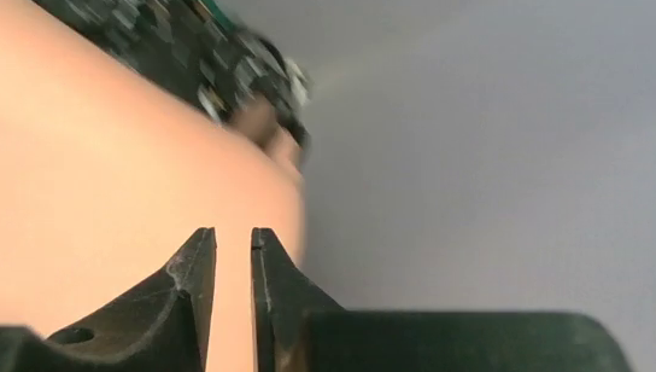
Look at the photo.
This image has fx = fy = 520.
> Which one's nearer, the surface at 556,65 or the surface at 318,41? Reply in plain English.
The surface at 556,65, by the look of it.
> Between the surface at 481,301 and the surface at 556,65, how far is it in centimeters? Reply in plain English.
It comes to 22.3 centimetres.
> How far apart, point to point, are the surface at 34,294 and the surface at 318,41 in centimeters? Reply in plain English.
Roughly 54.7 centimetres.
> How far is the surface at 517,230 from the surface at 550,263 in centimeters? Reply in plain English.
About 4.1 centimetres, straight-line.
